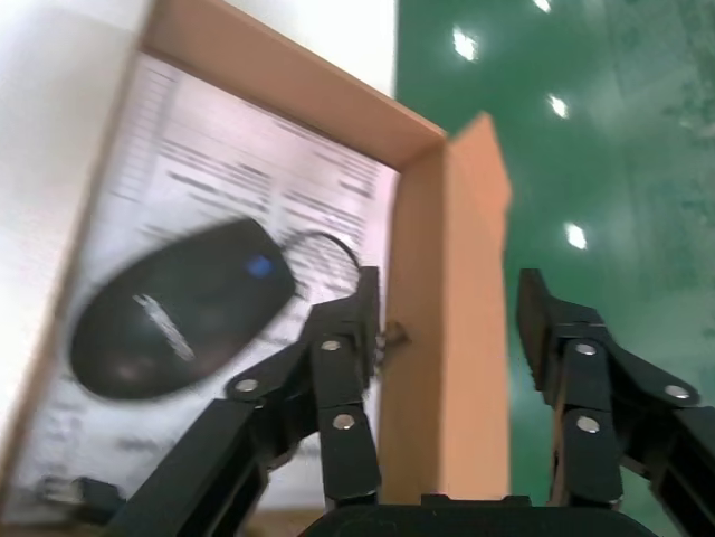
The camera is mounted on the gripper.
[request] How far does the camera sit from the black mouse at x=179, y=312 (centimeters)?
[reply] Roughly 20.7 cm
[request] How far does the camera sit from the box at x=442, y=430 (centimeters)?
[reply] Roughly 25.5 cm
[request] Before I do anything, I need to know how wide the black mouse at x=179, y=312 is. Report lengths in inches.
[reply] Roughly 2.3 in
